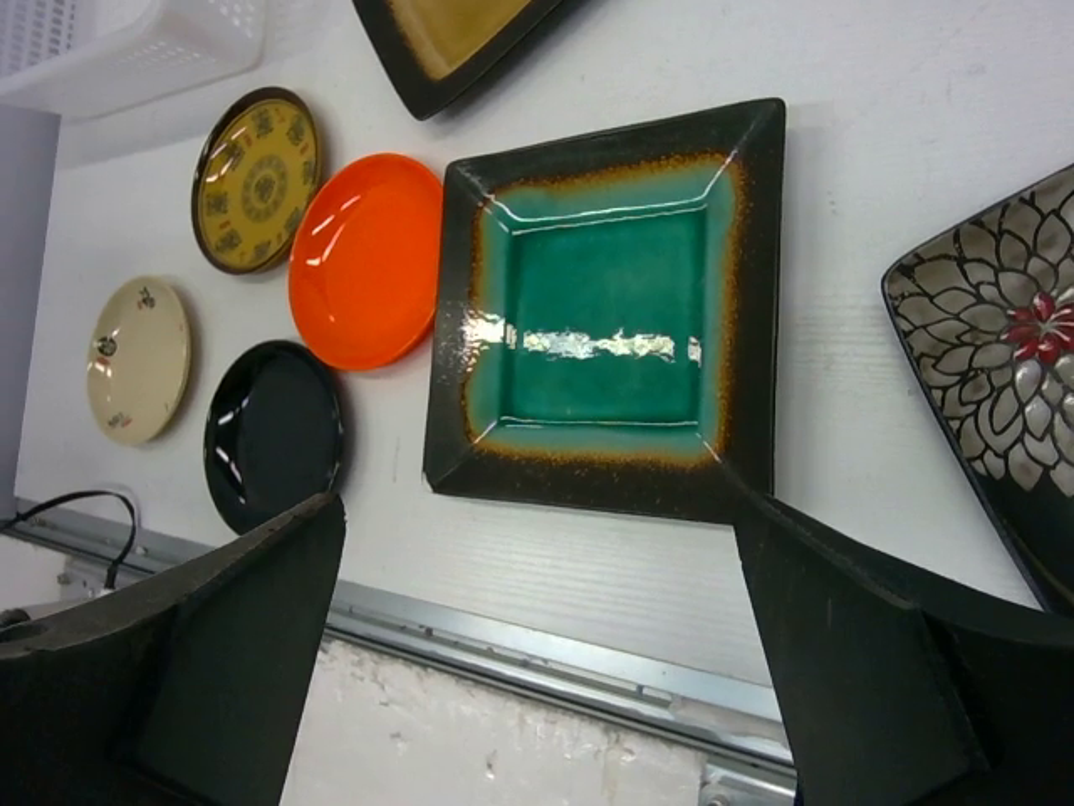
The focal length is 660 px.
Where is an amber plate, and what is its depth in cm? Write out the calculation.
Position in the image: (259, 167)
Opposite edges: (214, 265), (294, 94)
Apparent span = sqrt((294 - 214)**2 + (265 - 94)**2) = 189 px
Real span ~ 14.9 cm
Distance from the camera = focal length * real span / apparent span = 660 * 14.9 / 189 = 52.0 cm
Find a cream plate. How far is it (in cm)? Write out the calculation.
Position in the image: (140, 345)
Opposite edges: (139, 277), (139, 444)
Apparent span = 444 - 277 = 167 px
Real span ~ 14.9 cm
Distance from the camera = focal length * real span / apparent span = 660 * 14.9 / 167 = 58.9 cm
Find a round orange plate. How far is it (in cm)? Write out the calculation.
Position in the image: (366, 242)
Opposite edges: (357, 370), (371, 156)
Apparent span = sqrt((371 - 357)**2 + (370 - 156)**2) = 214 px
Real span ~ 14.9 cm
Distance from the camera = focal length * real span / apparent span = 660 * 14.9 / 214 = 46.0 cm
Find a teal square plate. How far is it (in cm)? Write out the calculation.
Position in the image: (606, 353)
Opposite edges: (597, 508), (610, 130)
Apparent span = sqrt((610 - 597)**2 + (508 - 130)**2) = 378 px
Real span ~ 20.6 cm
Distance from the camera = focal length * real span / apparent span = 660 * 20.6 / 378 = 36.0 cm
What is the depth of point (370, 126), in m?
0.48
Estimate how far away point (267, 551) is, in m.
0.11
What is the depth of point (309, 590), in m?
0.13
